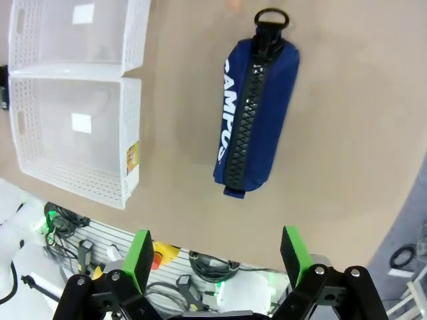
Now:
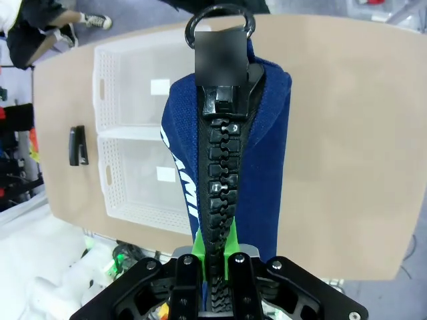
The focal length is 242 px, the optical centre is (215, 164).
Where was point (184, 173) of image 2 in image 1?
moved
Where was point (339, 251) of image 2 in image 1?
hidden
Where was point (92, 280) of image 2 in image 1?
[22, 240]
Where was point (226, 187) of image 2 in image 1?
moved
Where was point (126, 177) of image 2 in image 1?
[43, 125]
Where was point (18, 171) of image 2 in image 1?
out of view
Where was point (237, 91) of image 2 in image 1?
moved
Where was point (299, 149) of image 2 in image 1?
hidden
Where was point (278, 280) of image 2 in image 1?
on the gripper
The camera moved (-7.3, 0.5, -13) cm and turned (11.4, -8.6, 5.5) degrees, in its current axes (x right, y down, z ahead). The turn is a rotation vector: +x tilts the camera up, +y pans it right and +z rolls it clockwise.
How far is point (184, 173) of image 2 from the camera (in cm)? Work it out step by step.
Same point in image 1: it moved, so can't triangulate
Estimated depth ≈ 12.0 cm
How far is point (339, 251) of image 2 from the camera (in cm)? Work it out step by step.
Same point in image 1: hidden, so can't triangulate
Estimated depth ≈ 49.4 cm
